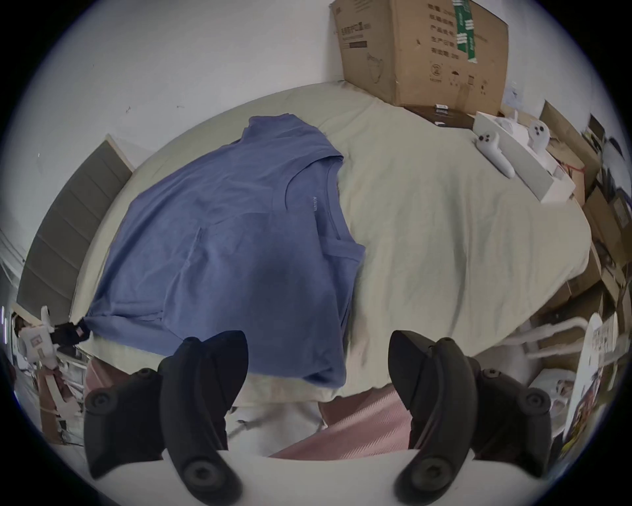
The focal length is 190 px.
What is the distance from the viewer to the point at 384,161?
0.26 meters

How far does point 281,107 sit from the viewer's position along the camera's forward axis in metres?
0.52

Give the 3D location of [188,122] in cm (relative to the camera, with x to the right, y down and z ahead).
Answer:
(-74.1, -76.5, 74.1)

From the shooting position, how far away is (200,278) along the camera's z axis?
197 millimetres

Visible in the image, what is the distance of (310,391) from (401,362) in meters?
0.10

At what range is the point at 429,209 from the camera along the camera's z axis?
205mm

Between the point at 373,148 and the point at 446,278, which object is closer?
the point at 446,278

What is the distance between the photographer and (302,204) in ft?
0.77

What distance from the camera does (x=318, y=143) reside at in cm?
30.5

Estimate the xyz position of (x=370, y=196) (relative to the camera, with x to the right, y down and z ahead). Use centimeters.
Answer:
(7.1, -7.4, 22.9)

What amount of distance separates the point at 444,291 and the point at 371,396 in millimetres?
121

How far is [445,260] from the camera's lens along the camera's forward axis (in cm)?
16.9

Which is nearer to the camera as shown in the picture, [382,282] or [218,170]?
[382,282]

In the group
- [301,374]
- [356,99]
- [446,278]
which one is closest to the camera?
[301,374]

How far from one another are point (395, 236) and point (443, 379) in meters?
0.17

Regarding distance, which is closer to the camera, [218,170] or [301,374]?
[301,374]

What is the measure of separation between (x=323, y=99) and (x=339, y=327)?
68.6 cm

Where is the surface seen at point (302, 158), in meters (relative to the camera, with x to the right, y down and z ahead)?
(-0.021, -0.155, 0.280)

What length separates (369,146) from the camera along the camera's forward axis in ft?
0.96

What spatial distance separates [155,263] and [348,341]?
315mm

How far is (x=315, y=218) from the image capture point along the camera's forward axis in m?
0.21

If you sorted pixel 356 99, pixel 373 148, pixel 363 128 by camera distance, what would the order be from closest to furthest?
1. pixel 373 148
2. pixel 363 128
3. pixel 356 99

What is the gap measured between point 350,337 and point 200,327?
0.16 meters
